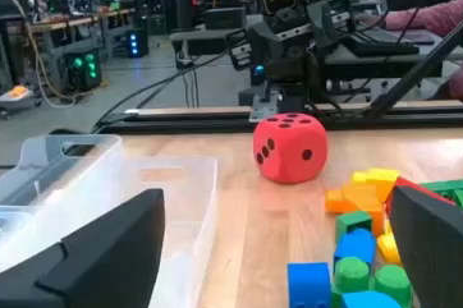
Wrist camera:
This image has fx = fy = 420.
[INFO] the green block at x=351, y=220 distance along gripper axis: 26.3cm
[INFO] Up or down in image to aim the fingers at the green block at x=351, y=220: Down
[INFO] the red die distance to camera: 54.2cm
